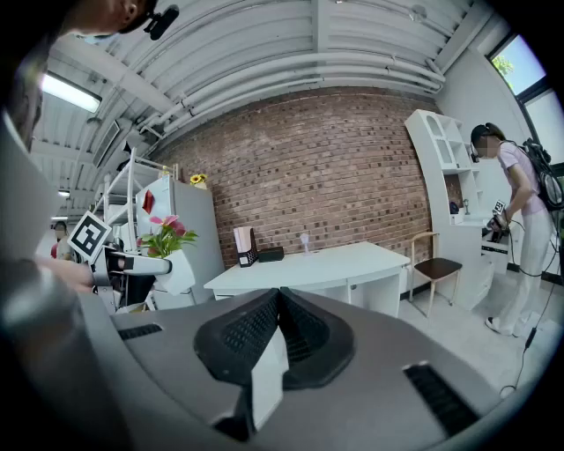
In the real scene, the spot at pixel (200, 131) and the spot at pixel (235, 169) are separated by eighty-five centimetres, point to point.
In the real scene, the spot at pixel (278, 238) and the spot at pixel (229, 147) are separated by one hundred thirteen centimetres, point to point.
In the real scene, the spot at pixel (164, 221) and the spot at pixel (292, 155) are separated by one hundred twenty-four centimetres, point to point.
In this image, the depth of the spot at pixel (292, 155) is roughly one hundred twenty-one centimetres.
Along the camera's viewing axis, the spot at pixel (330, 105) is one hundred twelve centimetres out.
The nearer to the camera, of the spot at pixel (164, 221) and the spot at pixel (278, 238), is the spot at pixel (164, 221).
